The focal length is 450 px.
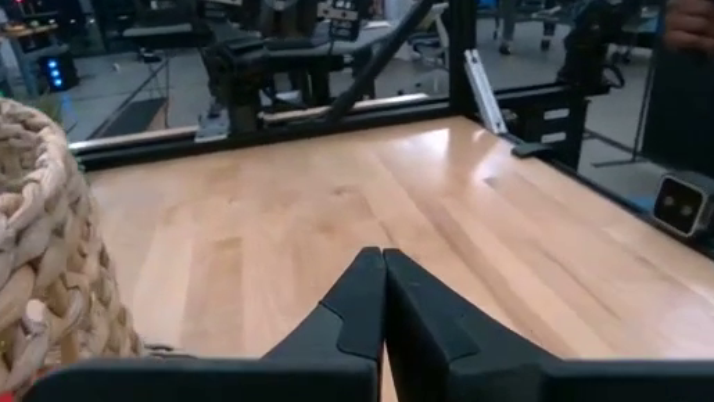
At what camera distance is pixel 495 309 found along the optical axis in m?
0.34

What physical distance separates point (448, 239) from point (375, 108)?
16.49 inches

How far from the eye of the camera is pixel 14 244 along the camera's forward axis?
0.09m

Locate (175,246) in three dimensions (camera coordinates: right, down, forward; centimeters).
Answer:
(-18.7, 4.6, 45.3)

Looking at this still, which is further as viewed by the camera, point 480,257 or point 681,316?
point 480,257

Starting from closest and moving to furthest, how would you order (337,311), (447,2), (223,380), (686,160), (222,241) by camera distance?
(223,380), (337,311), (222,241), (447,2), (686,160)

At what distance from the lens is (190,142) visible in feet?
2.32

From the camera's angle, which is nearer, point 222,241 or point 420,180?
point 222,241

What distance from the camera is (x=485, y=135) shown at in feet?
2.24

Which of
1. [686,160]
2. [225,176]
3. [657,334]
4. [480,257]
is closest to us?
[657,334]

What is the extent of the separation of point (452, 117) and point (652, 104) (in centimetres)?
245.1

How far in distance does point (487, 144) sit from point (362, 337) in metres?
0.62

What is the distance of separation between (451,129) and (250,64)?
329mm

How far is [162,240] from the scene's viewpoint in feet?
1.53

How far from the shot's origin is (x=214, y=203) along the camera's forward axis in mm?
539

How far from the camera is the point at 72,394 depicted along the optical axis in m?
0.03

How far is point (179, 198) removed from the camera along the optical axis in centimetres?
55.6

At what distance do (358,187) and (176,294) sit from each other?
248 mm

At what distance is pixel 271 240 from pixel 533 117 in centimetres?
57.0

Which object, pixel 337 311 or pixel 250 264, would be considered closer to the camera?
pixel 337 311

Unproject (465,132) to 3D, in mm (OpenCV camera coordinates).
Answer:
(167, -107, 703)

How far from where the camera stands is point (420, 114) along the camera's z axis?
0.77m

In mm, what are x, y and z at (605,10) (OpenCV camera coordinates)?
(414, -319, 759)
